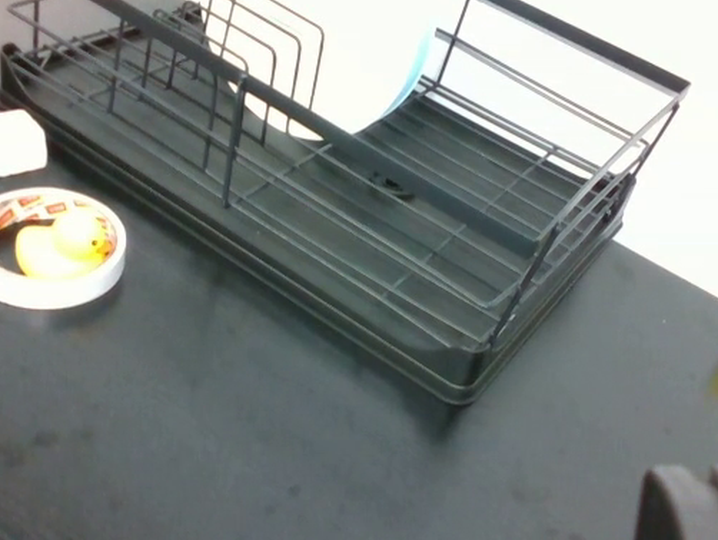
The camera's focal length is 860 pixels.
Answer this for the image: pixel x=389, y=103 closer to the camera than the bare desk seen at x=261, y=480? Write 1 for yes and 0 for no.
0
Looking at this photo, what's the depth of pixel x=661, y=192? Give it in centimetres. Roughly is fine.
74 centimeters.
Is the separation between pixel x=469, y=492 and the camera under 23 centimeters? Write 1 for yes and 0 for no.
0
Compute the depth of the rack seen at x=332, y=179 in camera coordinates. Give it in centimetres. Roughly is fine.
68 centimeters.
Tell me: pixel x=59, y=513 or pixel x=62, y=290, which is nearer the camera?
Pixel x=59, y=513.
